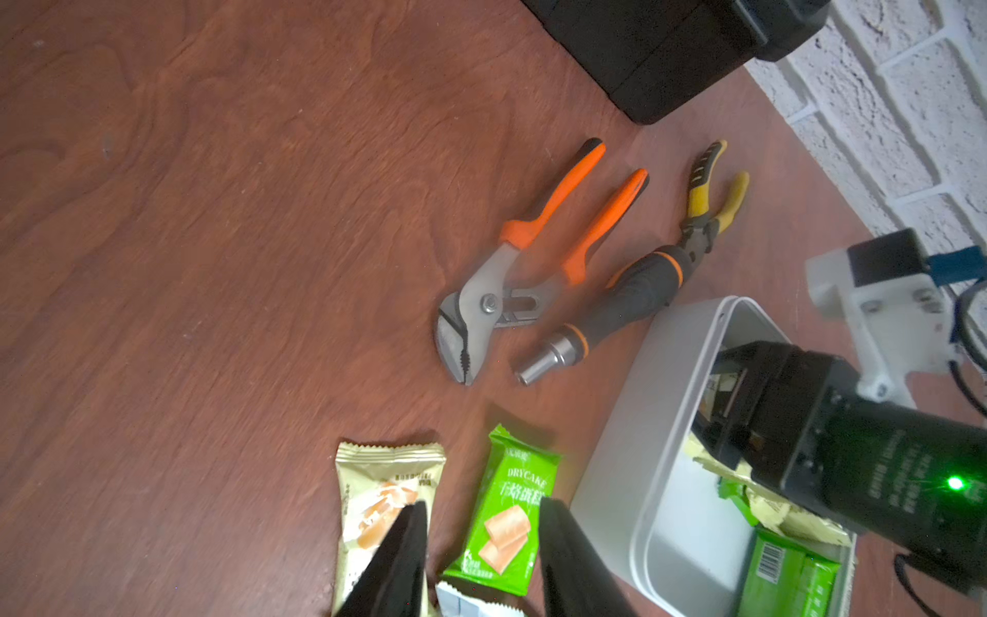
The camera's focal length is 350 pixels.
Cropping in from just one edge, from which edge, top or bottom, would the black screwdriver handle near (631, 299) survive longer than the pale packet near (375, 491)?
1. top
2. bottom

2

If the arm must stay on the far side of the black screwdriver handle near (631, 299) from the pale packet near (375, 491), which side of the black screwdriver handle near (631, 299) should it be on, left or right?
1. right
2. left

1

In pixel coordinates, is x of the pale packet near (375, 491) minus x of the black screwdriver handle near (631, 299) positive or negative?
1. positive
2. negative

2

